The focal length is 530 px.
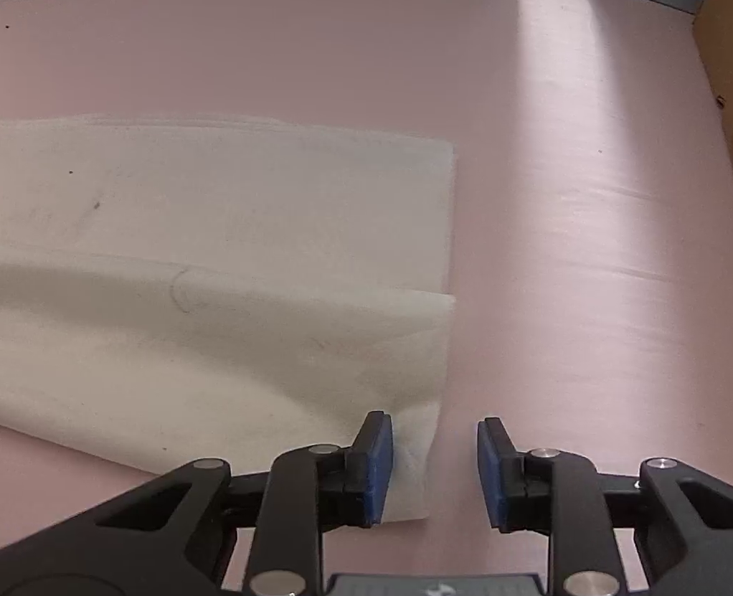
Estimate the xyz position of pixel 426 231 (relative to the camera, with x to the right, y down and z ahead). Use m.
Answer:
(0.023, -0.026, 0.207)

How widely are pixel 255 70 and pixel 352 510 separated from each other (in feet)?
0.765

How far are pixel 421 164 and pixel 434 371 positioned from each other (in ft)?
0.321

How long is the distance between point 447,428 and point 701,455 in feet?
0.308

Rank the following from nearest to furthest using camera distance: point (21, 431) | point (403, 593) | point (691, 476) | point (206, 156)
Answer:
point (403, 593), point (691, 476), point (21, 431), point (206, 156)

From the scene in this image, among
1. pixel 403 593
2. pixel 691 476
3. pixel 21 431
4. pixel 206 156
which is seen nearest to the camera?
pixel 403 593

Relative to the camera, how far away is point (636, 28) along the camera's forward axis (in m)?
0.280

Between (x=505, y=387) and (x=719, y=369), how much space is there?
0.088 meters

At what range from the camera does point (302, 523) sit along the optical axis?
0.074 metres

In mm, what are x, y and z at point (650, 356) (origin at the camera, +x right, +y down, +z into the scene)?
(104, 22, 178)

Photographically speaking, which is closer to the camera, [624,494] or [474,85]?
[624,494]

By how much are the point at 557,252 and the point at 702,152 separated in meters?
0.114

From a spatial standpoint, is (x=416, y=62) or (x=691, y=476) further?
(x=416, y=62)

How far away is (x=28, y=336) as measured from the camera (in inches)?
7.50

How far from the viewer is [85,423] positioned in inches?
6.76

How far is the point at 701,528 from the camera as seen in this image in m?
0.058

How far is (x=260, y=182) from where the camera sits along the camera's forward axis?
22.1 centimetres

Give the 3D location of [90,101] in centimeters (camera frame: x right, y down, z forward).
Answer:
(-15.7, -10.7, 25.7)

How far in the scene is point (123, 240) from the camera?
8.28 inches

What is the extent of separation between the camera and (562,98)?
0.244 m

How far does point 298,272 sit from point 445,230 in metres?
0.059

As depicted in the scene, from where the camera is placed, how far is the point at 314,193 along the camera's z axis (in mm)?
217

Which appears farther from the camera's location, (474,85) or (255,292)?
(474,85)
